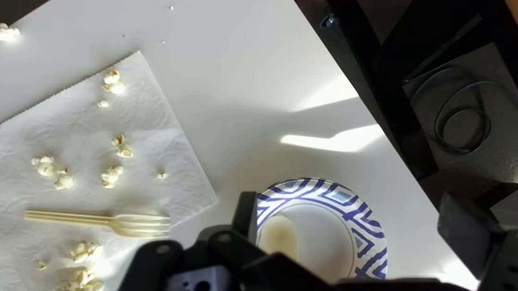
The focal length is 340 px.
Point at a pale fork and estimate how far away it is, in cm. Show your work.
Position in the image: (137, 225)
Edges: (27, 219), (170, 227)
Span in the image = sqrt((170 - 27)^2 + (227 - 219)^2) = 143 px
True span: about 14.9 cm
Distance from the camera = focal length * true span / span in the image = 340 * 14.9 / 143 = 35.4 cm
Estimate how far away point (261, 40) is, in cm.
36.0
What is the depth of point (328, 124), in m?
0.35
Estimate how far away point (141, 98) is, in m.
0.36
